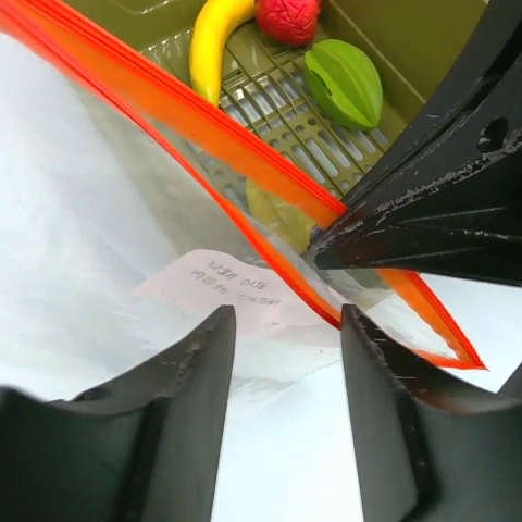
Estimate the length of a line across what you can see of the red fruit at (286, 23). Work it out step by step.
Real size ≈ 6.2 cm
Edge pixels: (258, 23), (317, 23)
Apparent size = 317 − 258 = 59 px
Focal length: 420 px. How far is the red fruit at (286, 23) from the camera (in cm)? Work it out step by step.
Depth = focal length × real size ÷ apparent size = 420 × 6.2 ÷ 59 = 44.1 cm
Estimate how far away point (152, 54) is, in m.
0.449
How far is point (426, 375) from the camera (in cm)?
8.4
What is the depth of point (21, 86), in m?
0.462
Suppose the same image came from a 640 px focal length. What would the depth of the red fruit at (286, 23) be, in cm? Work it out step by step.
Depth = focal length × real size ÷ apparent size = 640 × 6.2 ÷ 59 = 67.3 cm
